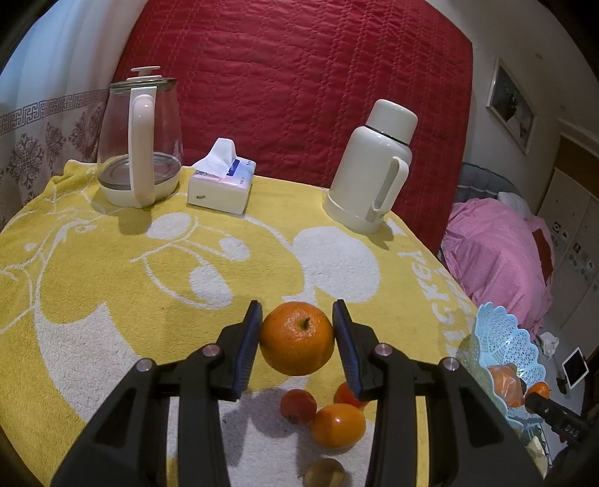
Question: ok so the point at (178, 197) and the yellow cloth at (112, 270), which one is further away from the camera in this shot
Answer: the point at (178, 197)

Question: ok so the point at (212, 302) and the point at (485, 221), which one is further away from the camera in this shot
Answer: the point at (485, 221)

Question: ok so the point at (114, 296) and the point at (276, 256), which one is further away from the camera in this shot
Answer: the point at (276, 256)

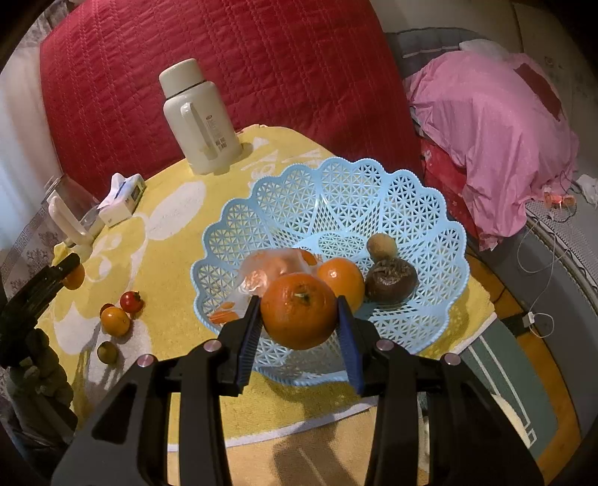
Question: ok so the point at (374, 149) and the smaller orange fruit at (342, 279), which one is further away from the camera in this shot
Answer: the point at (374, 149)

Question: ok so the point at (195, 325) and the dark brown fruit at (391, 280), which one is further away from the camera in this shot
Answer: the point at (195, 325)

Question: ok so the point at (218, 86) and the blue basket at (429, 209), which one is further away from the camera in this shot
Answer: the point at (218, 86)

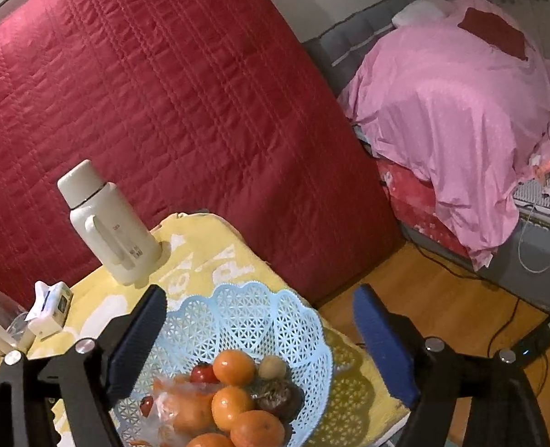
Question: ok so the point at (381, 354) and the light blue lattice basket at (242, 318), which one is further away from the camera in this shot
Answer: the light blue lattice basket at (242, 318)

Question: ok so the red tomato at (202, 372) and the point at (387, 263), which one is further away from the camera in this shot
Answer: the point at (387, 263)

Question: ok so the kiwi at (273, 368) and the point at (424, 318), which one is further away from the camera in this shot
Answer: the point at (424, 318)

